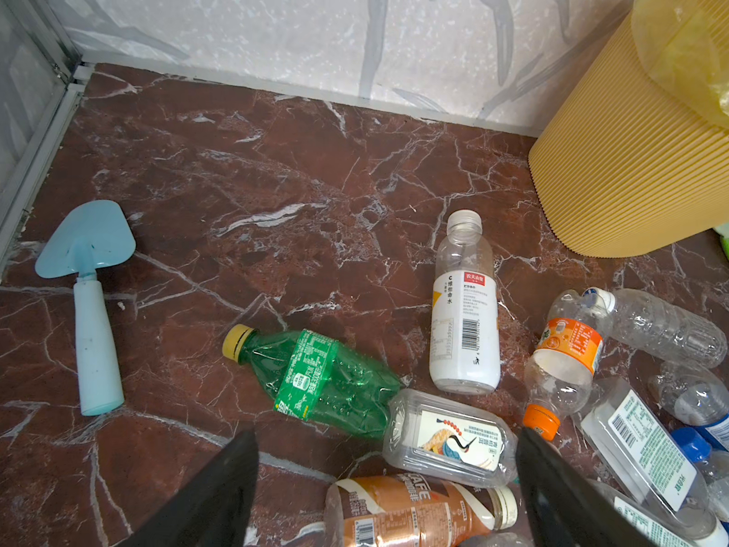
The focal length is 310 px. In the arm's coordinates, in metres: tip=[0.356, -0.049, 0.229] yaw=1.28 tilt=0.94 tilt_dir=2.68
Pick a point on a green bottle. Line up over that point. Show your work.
Green bottle: at (326, 384)
Spot straight below the gripper: (331, 438)
Error right in the image ≈ -0.010 m
Error up in the image ≈ 0.041 m
Image right, in the arm's axes = (cos(yaw), sin(yaw)) = (cos(1.28), sin(1.28)) = (0.287, 0.958)
Image up, in the arm's axes = (-sin(yaw), cos(yaw)) = (-0.958, 0.287)
Move = error right * image right + error up * image up = -0.010 * (0.287, 0.958) + 0.041 * (-0.958, 0.287) = (-0.042, 0.002) m
Target = tip + move = (0.356, -0.049) + (-0.042, 0.002) = (0.314, -0.047) m
Distance to move = sqrt((-0.042)^2 + 0.002^2) = 0.042 m
Lined up already (within 0.02 m)? 0.042 >= 0.02, so no
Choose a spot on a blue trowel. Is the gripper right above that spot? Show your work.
Blue trowel: at (89, 244)
Spot straight below the gripper: (331, 438)
Error right in the image ≈ -0.227 m
Error up in the image ≈ 0.148 m
Image right, in the arm's axes = (cos(yaw), sin(yaw)) = (cos(1.28), sin(1.28)) = (0.287, 0.958)
Image up, in the arm's axes = (-sin(yaw), cos(yaw)) = (-0.958, 0.287)
Move = error right * image right + error up * image up = -0.227 * (0.287, 0.958) + 0.148 * (-0.958, 0.287) = (-0.207, -0.175) m
Target = tip + move = (0.356, -0.049) + (-0.207, -0.175) = (0.149, -0.224) m
Distance to move = sqrt((-0.207)^2 + (-0.175)^2) = 0.271 m
Lined up (within 0.02 m)? 0.271 >= 0.02, so no
